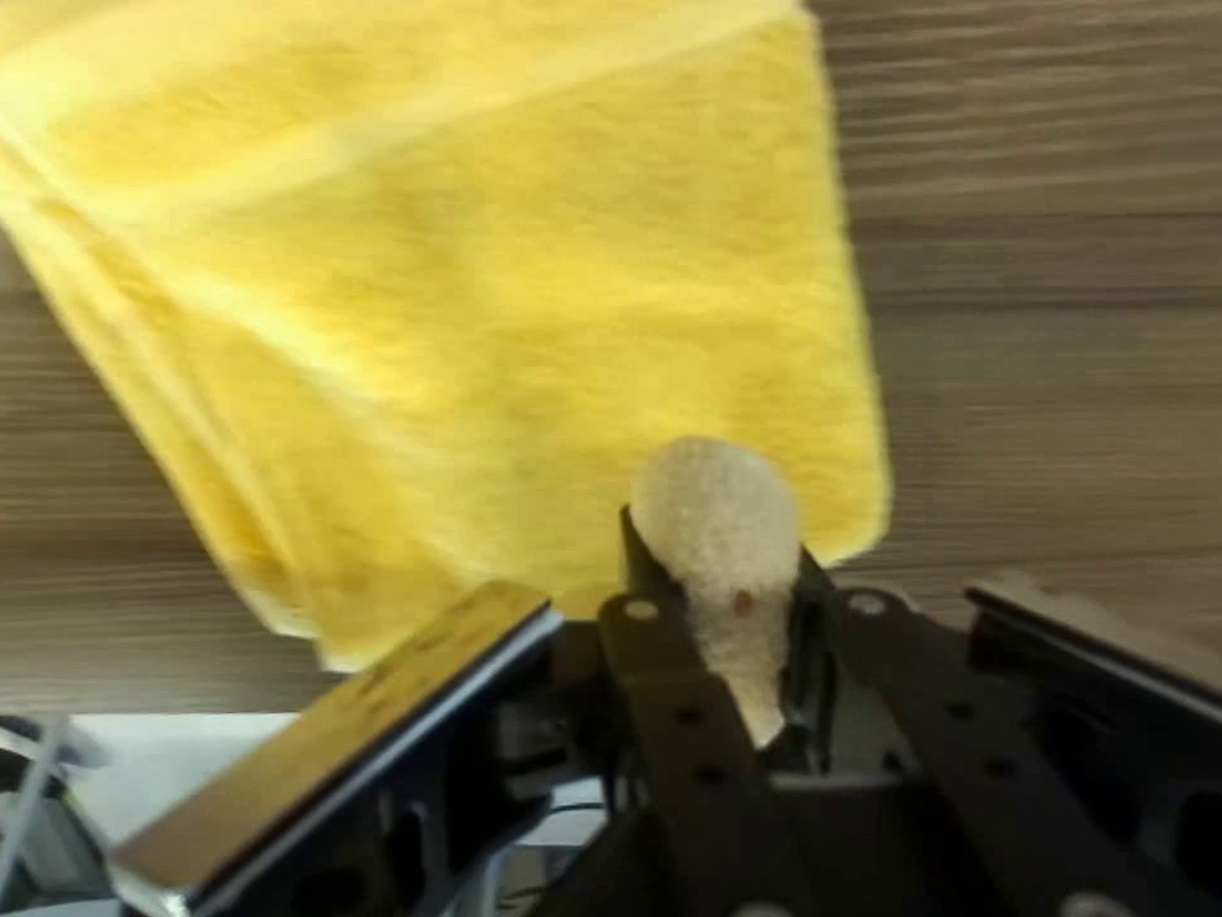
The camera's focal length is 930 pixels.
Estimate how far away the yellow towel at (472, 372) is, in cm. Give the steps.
Physical size ≈ 19.1 cm
Opposite edges: (96, 372), (875, 372)
Size in the image = 875 - 96 = 779 px
Distance = focal length × physical size / size in the image = 930 × 19.1 / 779 = 22.8 cm
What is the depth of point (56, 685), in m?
0.317
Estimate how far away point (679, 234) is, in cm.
20.5
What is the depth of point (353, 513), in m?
0.243
